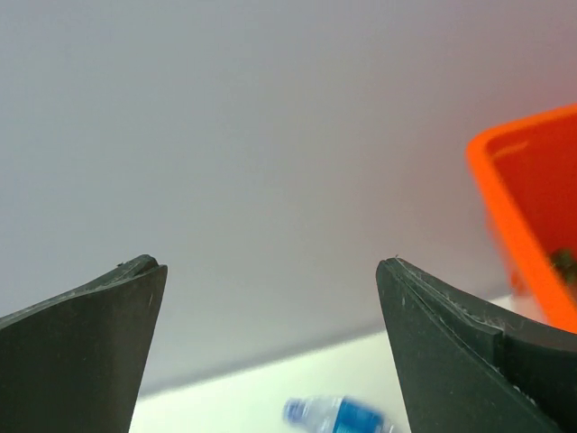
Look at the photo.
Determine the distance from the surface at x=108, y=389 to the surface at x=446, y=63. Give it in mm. 502 mm.
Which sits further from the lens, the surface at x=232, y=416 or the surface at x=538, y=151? The surface at x=232, y=416.
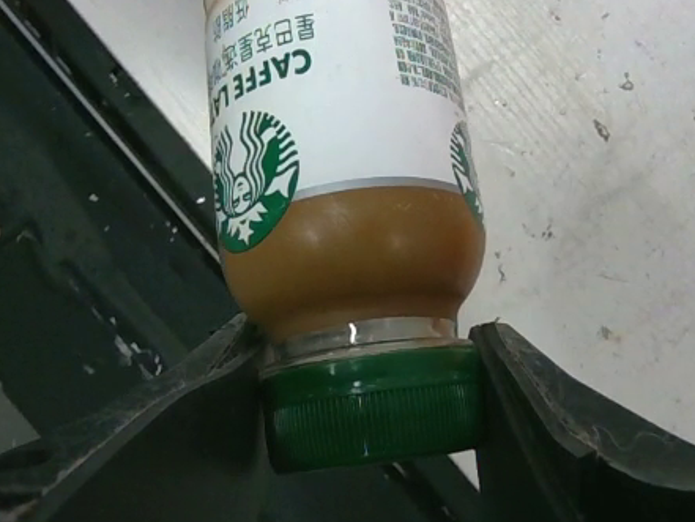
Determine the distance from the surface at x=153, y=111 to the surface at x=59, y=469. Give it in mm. 303 mm.
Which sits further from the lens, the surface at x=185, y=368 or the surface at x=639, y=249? The surface at x=639, y=249.
